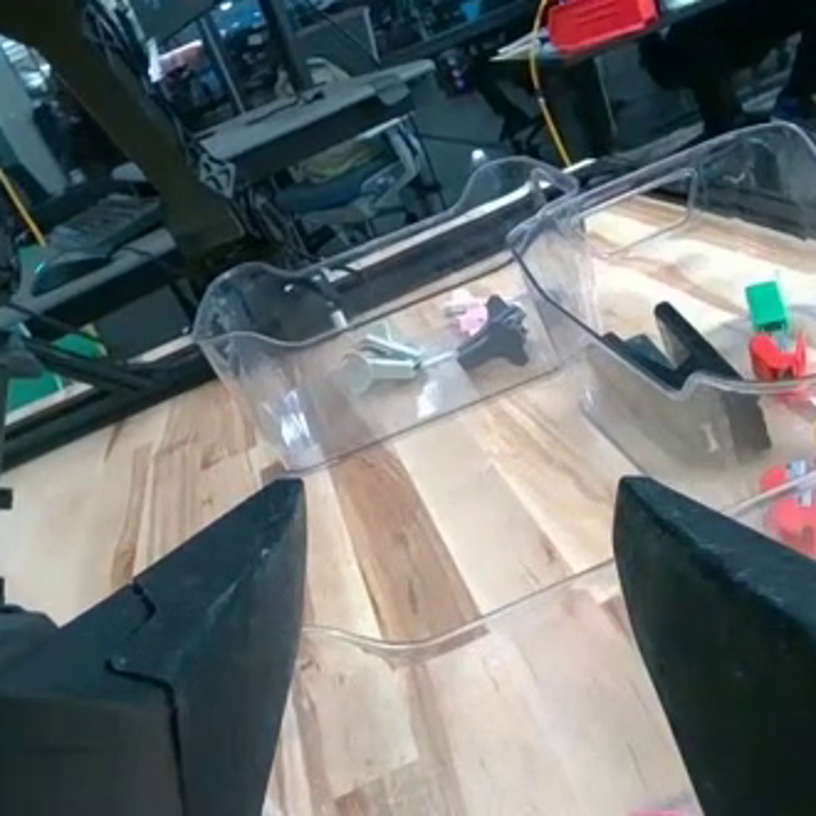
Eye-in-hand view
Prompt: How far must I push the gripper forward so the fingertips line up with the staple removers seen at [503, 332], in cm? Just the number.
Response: 38.0

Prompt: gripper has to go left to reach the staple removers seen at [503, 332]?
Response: no

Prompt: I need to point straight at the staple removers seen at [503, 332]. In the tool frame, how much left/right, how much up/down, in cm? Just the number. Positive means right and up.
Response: (5.4, -9.5)

